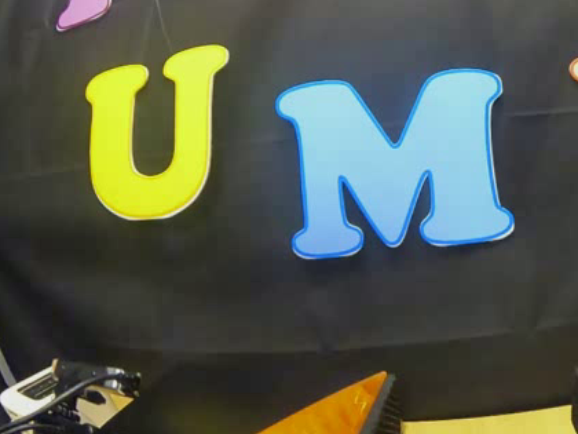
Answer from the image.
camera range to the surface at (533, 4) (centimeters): 51
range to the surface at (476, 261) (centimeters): 58
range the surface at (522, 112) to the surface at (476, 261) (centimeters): 25
